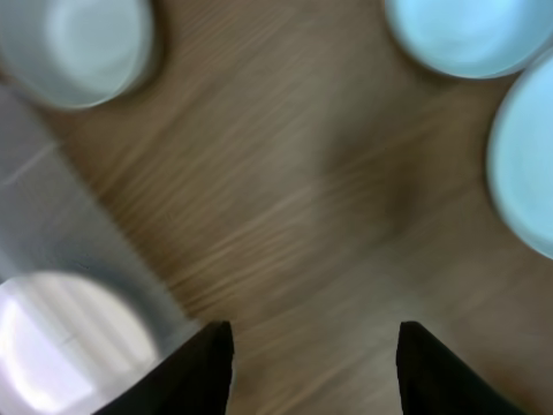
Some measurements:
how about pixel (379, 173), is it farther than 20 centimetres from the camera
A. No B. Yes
B

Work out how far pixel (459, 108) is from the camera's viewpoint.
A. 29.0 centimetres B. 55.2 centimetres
A

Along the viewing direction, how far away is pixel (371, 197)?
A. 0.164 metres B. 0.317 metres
B

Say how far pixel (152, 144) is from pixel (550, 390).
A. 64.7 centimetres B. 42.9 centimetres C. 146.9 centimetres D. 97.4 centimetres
B

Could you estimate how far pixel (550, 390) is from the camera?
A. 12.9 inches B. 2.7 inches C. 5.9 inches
A

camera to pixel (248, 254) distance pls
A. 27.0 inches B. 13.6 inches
B

